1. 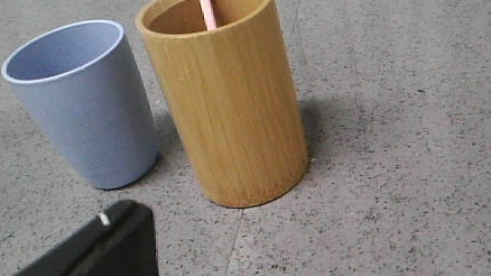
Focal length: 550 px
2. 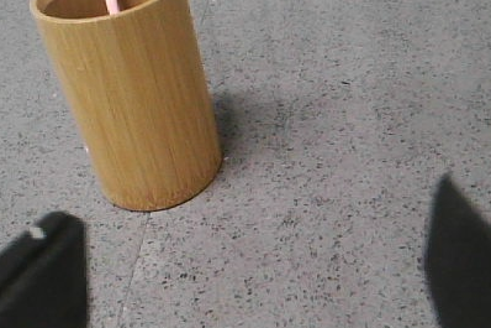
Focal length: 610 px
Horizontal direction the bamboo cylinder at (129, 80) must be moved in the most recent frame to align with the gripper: right.
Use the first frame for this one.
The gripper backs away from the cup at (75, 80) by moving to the right.
